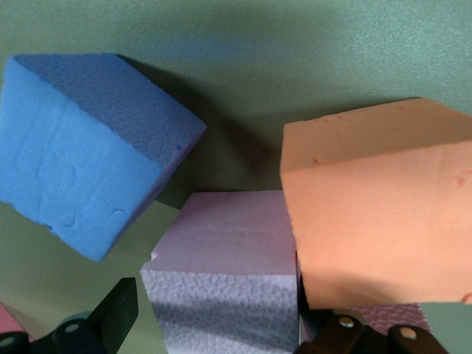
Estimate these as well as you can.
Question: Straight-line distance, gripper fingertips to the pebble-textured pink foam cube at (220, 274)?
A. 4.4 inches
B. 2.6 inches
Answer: B.

